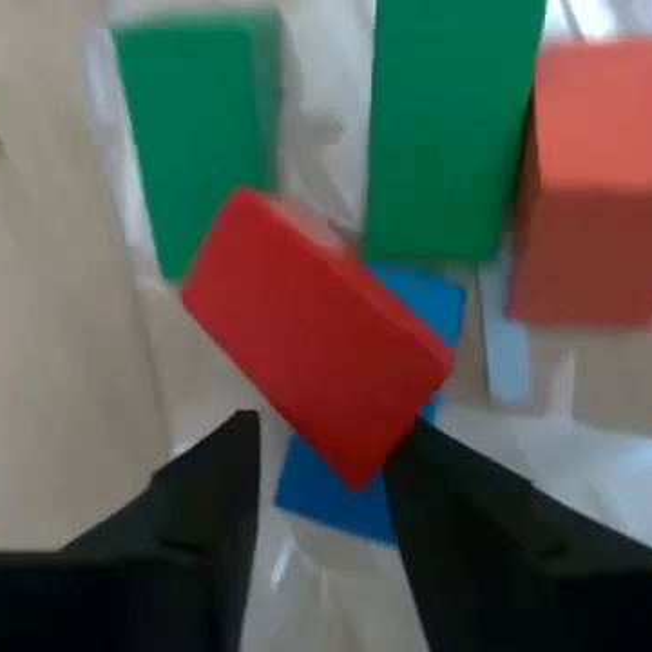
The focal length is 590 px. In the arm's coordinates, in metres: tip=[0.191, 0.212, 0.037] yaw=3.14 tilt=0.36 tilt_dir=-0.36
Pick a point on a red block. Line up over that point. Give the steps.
Red block: pixel (314, 363)
Where the gripper would land: (332, 428)
Gap right in the image: about -0.001 m
Gap up in the image: about 0.016 m
Image right, in the arm's axes = (cos(yaw), sin(yaw)) = (cos(3.14), sin(3.14)) = (-1.000, 0.002)
Image up, in the arm's axes = (-sin(yaw), cos(yaw)) = (-0.002, -1.000)
Move = gap right * image right + gap up * image up = -0.001 * (-1.000, 0.002) + 0.016 * (-0.002, -1.000) = (0.001, -0.016) m
Target = tip + move = (0.191, 0.212) + (0.001, -0.016) = (0.192, 0.196) m
Length of the move = sqrt(0.001^2 + (-0.016)^2) = 0.016 m
Already lined up (within 0.02 m)? 0.016 < 0.02, so yes
